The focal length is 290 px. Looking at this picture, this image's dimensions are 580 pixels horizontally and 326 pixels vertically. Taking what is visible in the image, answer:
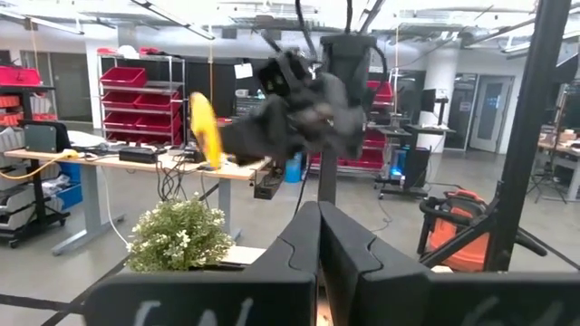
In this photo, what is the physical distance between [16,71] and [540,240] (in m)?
4.895

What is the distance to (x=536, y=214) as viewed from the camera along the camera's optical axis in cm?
362.1

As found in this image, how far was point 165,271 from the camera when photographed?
1.786 ft

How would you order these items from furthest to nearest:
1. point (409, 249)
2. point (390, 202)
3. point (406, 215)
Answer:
point (390, 202)
point (406, 215)
point (409, 249)

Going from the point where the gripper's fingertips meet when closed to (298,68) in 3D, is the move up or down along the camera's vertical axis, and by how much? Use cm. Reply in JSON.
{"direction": "up", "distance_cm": 12.1}

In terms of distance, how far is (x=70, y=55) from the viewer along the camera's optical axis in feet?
16.234

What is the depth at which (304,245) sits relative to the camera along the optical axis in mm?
71

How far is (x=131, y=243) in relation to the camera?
1.888ft

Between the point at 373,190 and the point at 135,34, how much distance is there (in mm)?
4722

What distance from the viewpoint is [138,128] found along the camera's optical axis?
4.729m

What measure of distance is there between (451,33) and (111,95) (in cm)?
567.7

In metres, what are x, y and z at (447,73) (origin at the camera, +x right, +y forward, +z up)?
(2.635, 4.959, 1.565)

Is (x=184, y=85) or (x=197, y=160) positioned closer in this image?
(x=197, y=160)

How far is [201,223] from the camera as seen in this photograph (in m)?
0.592

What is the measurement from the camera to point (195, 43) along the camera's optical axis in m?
5.040

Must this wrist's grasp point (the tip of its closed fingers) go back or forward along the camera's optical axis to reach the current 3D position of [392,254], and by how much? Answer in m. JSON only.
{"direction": "back", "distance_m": 0.043}

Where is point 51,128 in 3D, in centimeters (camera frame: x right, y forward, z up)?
(-177.7, 213.8, 27.7)

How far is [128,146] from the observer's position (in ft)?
7.585

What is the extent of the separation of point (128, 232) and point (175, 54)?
10.738 feet

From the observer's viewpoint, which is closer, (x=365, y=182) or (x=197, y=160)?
(x=197, y=160)

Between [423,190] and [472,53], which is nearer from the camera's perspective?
[423,190]

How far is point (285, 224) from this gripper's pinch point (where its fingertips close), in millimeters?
2980

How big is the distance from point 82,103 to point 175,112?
5.925ft

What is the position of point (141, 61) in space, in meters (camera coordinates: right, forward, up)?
(-2.422, 4.686, 1.684)

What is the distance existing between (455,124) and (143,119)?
5.269 metres

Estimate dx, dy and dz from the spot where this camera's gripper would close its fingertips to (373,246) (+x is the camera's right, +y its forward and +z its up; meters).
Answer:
(0.009, -0.040, 0.000)

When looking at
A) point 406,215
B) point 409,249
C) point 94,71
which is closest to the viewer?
point 409,249
